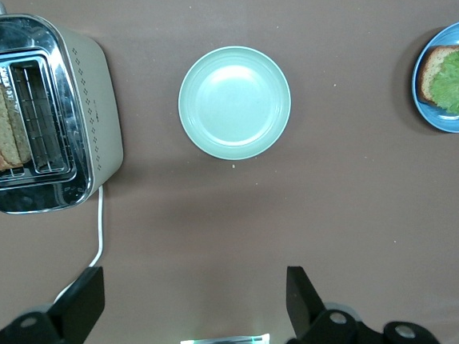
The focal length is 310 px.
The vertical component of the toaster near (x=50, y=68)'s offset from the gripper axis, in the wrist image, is fifteen centimetres up.
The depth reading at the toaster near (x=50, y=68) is thirty-seven centimetres.
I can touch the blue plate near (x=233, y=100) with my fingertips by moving four centimetres right, thirteen centimetres up and forty-one centimetres forward.
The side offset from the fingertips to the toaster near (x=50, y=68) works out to nineteen centimetres left.
